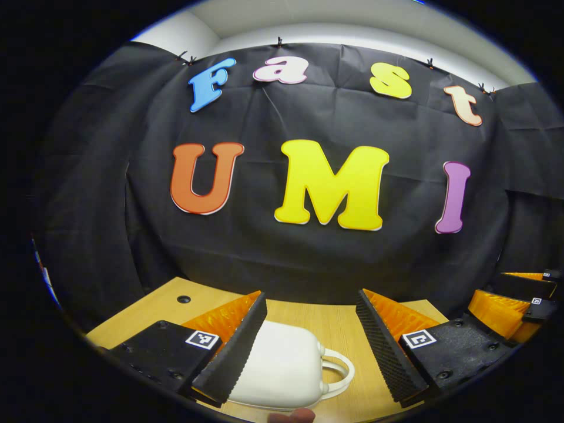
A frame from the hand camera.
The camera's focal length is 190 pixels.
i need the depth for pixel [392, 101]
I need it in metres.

0.461 metres

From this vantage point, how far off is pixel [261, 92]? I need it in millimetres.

536 millimetres

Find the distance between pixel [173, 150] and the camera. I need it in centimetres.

59.6 centimetres

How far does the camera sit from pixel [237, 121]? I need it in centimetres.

55.8 centimetres

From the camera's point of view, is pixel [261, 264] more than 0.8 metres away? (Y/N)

N

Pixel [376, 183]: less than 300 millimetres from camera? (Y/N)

N

